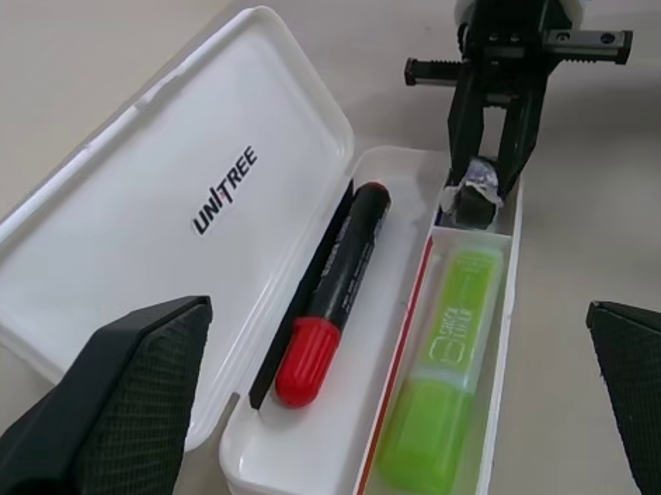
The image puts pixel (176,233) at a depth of 0.206 metres.
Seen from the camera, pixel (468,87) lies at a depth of 0.279 metres.
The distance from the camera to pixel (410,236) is 0.273 metres.
